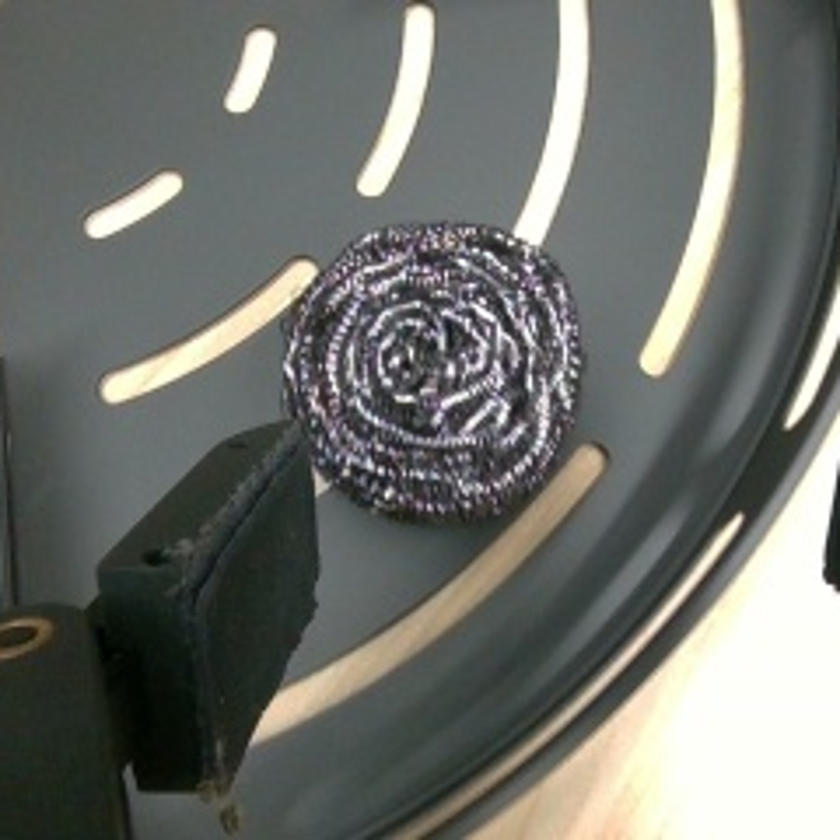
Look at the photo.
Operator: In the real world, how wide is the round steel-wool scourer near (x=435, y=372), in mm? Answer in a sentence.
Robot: The width across the round steel-wool scourer near (x=435, y=372) works out to 54 mm.
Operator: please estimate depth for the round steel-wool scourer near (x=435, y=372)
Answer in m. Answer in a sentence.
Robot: The round steel-wool scourer near (x=435, y=372) appears at a camera distance of 0.133 m.
